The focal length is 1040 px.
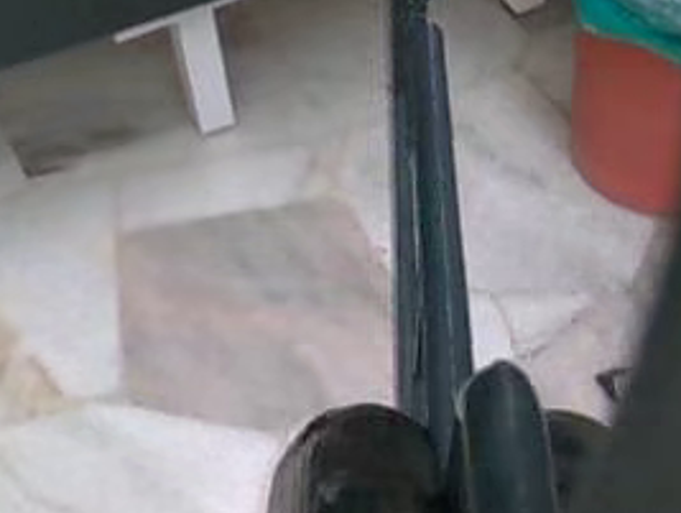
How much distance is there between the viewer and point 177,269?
1.004 metres

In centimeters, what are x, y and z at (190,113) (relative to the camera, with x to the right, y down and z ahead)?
(-15.8, -14.7, 112.9)

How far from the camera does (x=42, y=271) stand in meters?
1.010

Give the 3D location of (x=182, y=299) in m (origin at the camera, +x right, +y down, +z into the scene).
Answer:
(-0.148, 0.043, 0.983)

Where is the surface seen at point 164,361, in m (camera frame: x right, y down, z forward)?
(-0.159, 0.096, 0.943)

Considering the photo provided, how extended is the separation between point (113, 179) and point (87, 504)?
355 mm

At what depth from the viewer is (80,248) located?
102.5cm

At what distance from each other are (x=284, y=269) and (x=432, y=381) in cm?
88.6

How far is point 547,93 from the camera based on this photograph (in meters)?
1.127

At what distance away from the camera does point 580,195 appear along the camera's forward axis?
3.410 ft

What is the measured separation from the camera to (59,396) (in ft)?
3.037

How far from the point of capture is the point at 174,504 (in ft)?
2.811

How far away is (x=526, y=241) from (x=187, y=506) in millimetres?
408

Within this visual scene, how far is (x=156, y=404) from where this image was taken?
91.5cm

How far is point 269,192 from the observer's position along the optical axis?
3.467 feet

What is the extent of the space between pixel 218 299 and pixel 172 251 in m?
0.075
